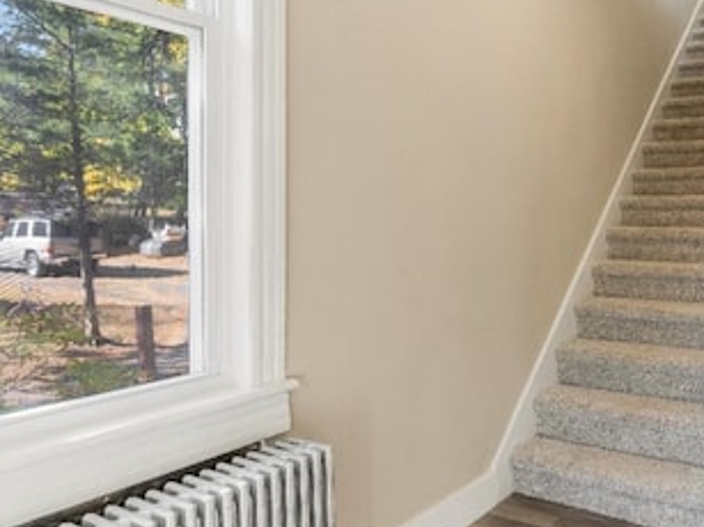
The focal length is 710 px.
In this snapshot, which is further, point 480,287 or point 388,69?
point 480,287

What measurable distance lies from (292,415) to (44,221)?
0.86 meters

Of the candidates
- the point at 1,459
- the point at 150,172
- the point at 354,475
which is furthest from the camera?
the point at 354,475

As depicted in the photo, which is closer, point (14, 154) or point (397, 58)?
point (14, 154)

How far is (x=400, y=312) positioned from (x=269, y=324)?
2.02ft

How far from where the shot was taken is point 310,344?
2123 millimetres

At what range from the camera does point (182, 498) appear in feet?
5.19

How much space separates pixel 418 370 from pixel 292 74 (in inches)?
44.5

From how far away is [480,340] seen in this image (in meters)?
2.90

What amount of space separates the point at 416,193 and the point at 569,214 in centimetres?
147

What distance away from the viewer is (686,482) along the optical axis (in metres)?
2.69

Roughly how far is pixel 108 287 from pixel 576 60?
2.87 metres

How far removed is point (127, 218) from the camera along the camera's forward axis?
1754 mm

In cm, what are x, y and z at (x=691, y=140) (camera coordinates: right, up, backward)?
(237, 85, -465)

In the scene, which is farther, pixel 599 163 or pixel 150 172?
pixel 599 163

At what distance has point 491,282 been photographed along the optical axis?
2971mm

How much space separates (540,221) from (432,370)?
113 cm

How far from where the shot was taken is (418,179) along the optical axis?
8.23 feet

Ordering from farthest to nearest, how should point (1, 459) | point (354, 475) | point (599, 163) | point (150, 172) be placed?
point (599, 163) → point (354, 475) → point (150, 172) → point (1, 459)

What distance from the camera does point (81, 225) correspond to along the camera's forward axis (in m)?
1.67

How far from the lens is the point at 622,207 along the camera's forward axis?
13.9 feet

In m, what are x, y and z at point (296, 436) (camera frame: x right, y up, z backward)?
(-0.15, -0.49, -2.11)

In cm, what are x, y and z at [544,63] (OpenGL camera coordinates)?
(95, 99, -334)
